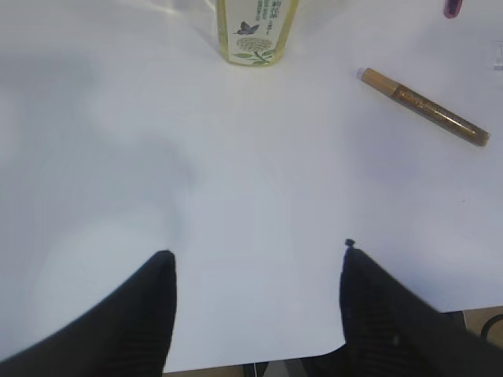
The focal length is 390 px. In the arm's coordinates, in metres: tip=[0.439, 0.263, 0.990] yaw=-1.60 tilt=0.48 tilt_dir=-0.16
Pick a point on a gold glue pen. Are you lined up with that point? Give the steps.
Gold glue pen: pixel (424, 105)
Where the gripper would land: (238, 239)
Error right in the picture ≈ 0.169 m
Error up in the picture ≈ 0.124 m
Picture right, in the arm's axes = (cos(yaw), sin(yaw)) = (cos(-1.60), sin(-1.60)) = (-0.029, -1.000)
Picture up, in the arm's axes = (-sin(yaw), cos(yaw)) = (1.000, -0.029)
Move = error right × picture right + error up × picture up = 0.169 × (-0.029, -1.000) + 0.124 × (1.000, -0.029) = (0.119, -0.173) m
Goal = tip + move = (0.439, 0.263) + (0.119, -0.173) = (0.558, 0.090) m
Distance to move = √(0.119² + (-0.173)²) = 0.210 m
Lined up (within 0.02 m)? 0.210 ≥ 0.02, so no
